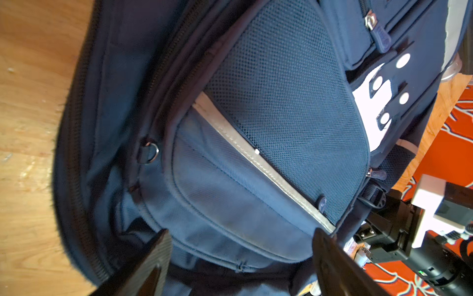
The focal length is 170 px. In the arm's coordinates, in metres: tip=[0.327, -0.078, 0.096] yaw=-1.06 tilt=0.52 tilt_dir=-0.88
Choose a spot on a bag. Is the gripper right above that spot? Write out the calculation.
Bag: at (245, 118)
Going straight down, the gripper lands at: (211, 194)
Error right in the picture ≈ 0.027 m
Error up in the picture ≈ 0.054 m
Picture right, in the arm's axes = (cos(yaw), sin(yaw)) = (cos(-1.06), sin(-1.06)) = (0.489, -0.872)
Picture up, in the arm's axes = (-sin(yaw), cos(yaw)) = (0.872, 0.489)
Move = error right × picture right + error up × picture up = 0.027 × (0.489, -0.872) + 0.054 × (0.872, 0.489) = (0.060, 0.003) m
New position = tip + move = (0.327, -0.078) + (0.060, 0.003) = (0.387, -0.075) m
Distance to move = √(0.060² + 0.003²) = 0.060 m
Lined up (within 0.02 m)? 0.060 ≥ 0.02, so no
